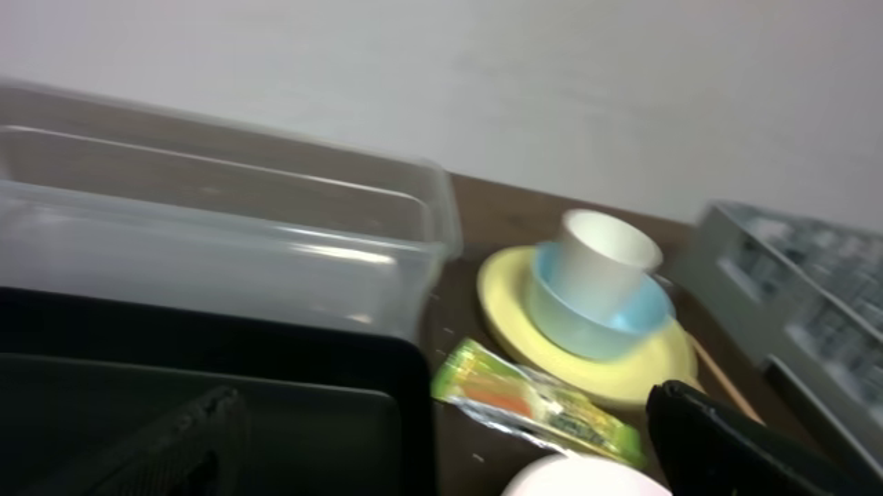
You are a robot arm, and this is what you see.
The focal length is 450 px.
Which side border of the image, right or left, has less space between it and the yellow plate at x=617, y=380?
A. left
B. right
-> B
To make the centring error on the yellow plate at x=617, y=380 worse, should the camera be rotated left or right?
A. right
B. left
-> B
